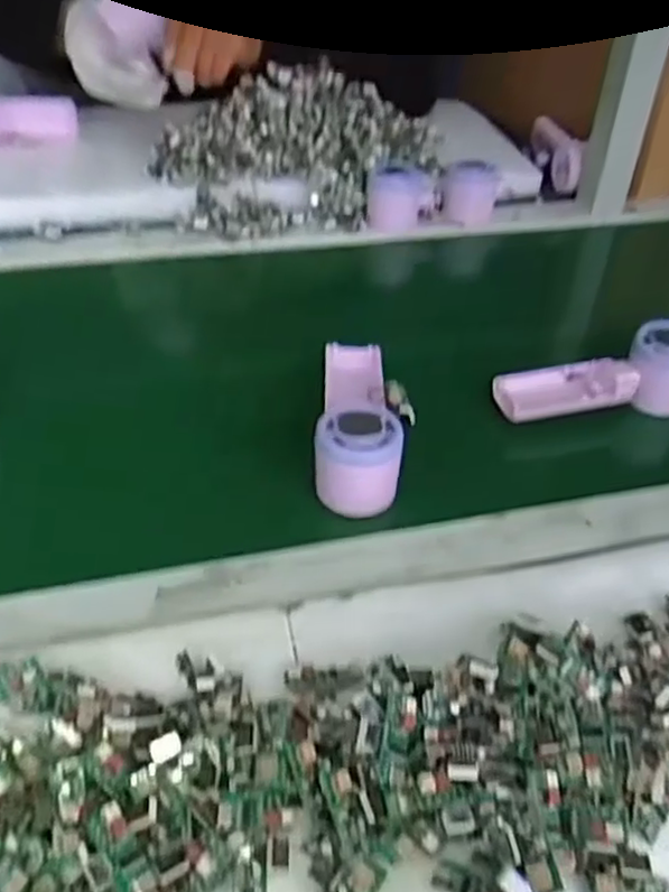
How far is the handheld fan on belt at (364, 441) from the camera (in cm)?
53.9
